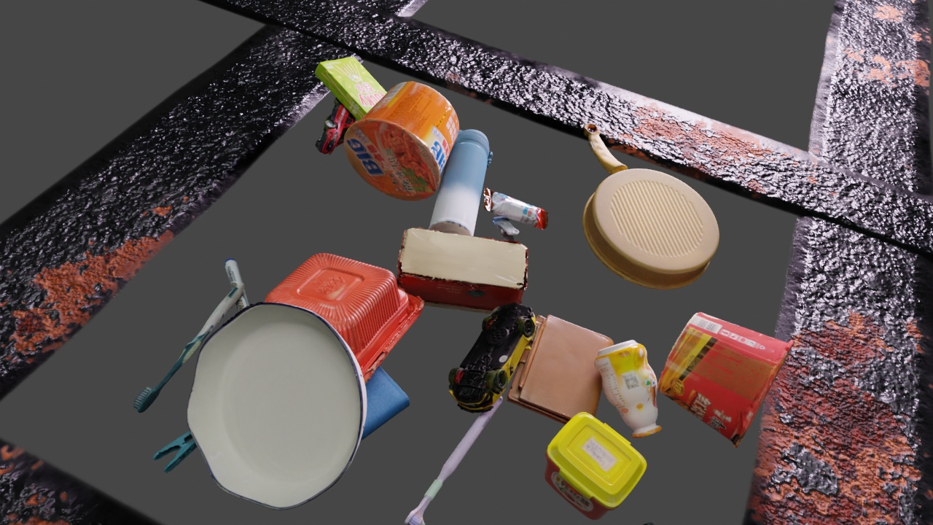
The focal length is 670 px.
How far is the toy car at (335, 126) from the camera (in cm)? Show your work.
Edge pixels: (344, 105), (322, 153)
True size parallel to the image plane ~ 8.4 cm
Size in pixels = sqrt((344 - 322)**2 + (153 - 105)**2) = 53 px
Depth = focal length * true size / size in pixels = 670 * 8.4 / 53 = 106.2 cm
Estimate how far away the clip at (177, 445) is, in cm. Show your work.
Edge pixels: (154, 460), (190, 432)
True size parallel to the image plane ~ 4.9 cm
Size in pixels = sqrt((190 - 154)**2 + (460 - 432)**2) = 46 px
Depth = focal length * true size / size in pixels = 670 * 4.9 / 46 = 71.4 cm
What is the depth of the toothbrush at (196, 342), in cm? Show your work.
Edge pixels: (243, 284), (135, 410)
True size parallel to the image plane ~ 19.6 cm
Size in pixels = sqrt((243 - 135)**2 + (410 - 284)**2) = 166 px
Depth = focal length * true size / size in pixels = 670 * 19.6 / 166 = 79.1 cm
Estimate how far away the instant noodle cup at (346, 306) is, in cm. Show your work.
Edge pixels: (300, 265), (397, 341)
True size parallel to the image plane ~ 14.6 cm
Size in pixels = sqrt((397 - 300)**2 + (341 - 265)**2) = 123 px
Depth = focal length * true size / size in pixels = 670 * 14.6 / 123 = 79.5 cm
